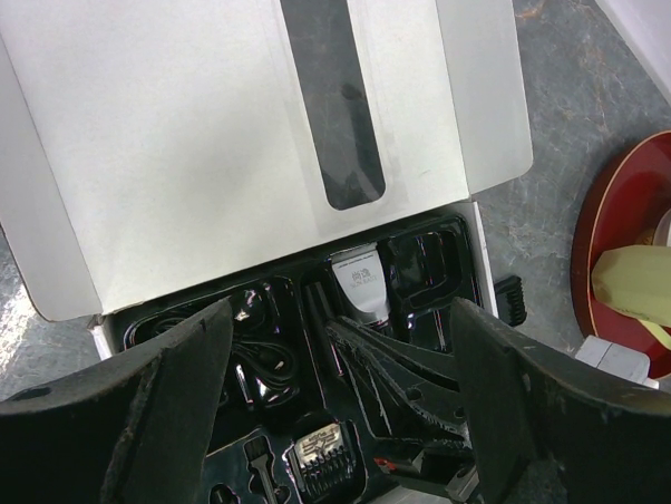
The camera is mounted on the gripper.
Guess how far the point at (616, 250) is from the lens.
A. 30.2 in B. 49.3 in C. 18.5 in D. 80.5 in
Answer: C
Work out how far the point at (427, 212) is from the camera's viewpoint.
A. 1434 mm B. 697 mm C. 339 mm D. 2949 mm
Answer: C
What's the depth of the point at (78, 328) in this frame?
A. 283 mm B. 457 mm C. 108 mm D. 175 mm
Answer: A
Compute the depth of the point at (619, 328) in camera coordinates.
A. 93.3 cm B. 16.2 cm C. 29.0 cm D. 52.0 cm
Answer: D
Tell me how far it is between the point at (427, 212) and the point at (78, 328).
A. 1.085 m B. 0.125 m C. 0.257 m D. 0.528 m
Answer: C
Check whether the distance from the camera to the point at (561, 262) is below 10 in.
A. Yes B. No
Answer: B
